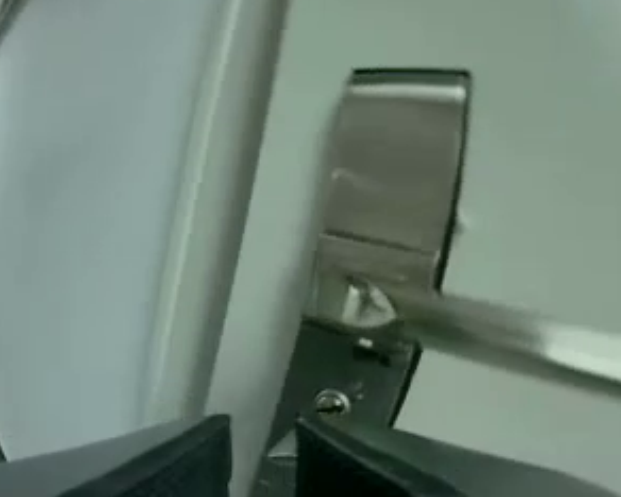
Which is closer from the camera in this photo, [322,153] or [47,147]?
[322,153]

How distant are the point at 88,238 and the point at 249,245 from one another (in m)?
0.353

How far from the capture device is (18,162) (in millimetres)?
671

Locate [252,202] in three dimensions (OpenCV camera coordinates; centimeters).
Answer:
(-3.9, -3.2, 21.6)

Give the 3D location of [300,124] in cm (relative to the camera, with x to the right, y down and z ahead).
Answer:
(-0.5, -8.2, 20.6)

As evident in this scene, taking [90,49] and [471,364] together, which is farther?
[90,49]

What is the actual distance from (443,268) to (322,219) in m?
0.074

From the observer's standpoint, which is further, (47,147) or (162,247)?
(47,147)

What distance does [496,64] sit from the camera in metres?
0.164

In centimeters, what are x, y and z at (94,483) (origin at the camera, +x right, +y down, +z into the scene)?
(-4.5, 5.1, 4.9)

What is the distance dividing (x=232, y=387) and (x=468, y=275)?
16.6cm

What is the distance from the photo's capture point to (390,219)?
0.573ft

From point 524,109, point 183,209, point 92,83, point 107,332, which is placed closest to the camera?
point 524,109

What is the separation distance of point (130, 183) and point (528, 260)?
410 mm

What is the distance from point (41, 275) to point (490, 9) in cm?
74.1

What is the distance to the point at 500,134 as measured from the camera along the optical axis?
16.4 cm

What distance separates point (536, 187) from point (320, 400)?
0.168m

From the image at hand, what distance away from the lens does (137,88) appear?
0.389 m

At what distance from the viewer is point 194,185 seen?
278 mm

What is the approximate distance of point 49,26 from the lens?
29.17 inches

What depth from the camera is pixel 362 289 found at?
0.176 meters

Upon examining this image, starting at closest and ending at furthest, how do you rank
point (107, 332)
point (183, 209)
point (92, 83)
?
point (183, 209)
point (107, 332)
point (92, 83)

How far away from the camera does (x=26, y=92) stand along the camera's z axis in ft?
2.434
